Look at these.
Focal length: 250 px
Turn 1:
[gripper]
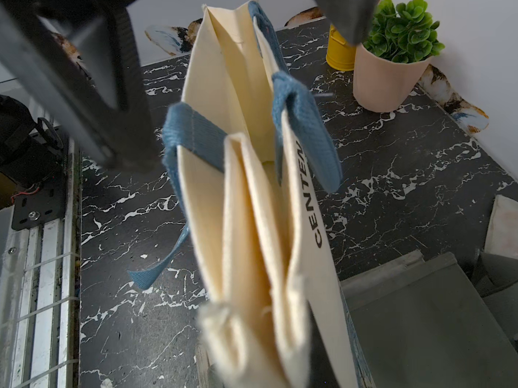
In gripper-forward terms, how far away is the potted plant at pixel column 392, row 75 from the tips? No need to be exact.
38 centimetres.

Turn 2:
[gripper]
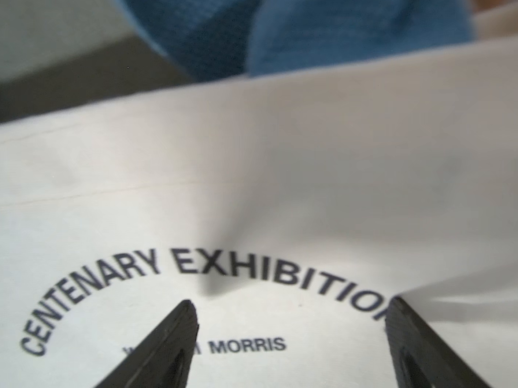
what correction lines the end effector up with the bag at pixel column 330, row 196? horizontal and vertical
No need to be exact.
1 centimetre right, then 4 centimetres up.

